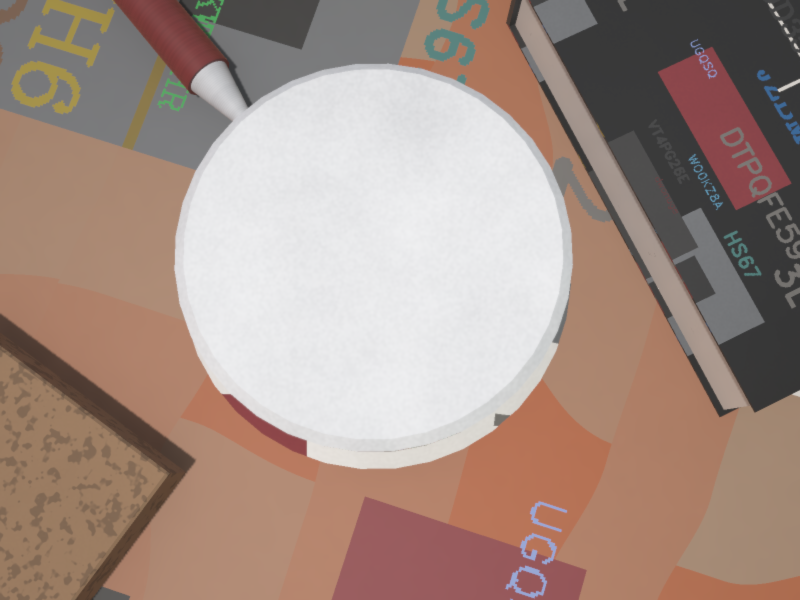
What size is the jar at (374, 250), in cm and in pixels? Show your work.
Real size: about 7.4 cm
Edge pixels: (374, 64), (374, 468)
Apparent size = 468 - 64 = 404 px
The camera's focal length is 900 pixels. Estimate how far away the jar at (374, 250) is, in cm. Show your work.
Depth = focal length * real size / apparent size = 900 * 7.4 / 404 = 16.5 cm
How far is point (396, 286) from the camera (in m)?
0.154
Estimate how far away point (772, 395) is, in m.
0.246
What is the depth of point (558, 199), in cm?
15.7
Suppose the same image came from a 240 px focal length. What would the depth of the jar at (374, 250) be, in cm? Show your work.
Depth = focal length * real size / apparent size = 240 * 7.4 / 404 = 4.4 cm
